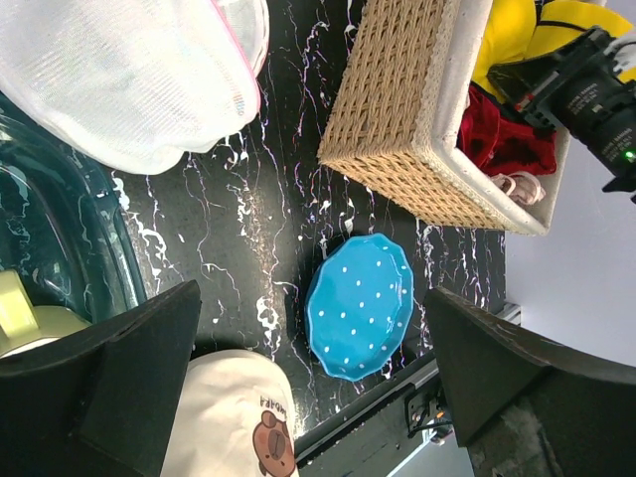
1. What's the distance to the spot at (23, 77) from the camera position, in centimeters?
In camera coordinates, the spot at (23, 77) has a depth of 20 centimeters.
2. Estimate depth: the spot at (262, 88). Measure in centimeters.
The camera sees the spot at (262, 88) at a depth of 41 centimeters.
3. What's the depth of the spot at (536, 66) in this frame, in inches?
From the lens, the spot at (536, 66) is about 16 inches away.
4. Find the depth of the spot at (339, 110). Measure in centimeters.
The spot at (339, 110) appears at a camera distance of 46 centimeters.
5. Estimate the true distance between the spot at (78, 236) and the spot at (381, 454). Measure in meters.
The direct distance between the spot at (78, 236) and the spot at (381, 454) works out to 0.53 meters.
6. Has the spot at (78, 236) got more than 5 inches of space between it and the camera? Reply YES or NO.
YES
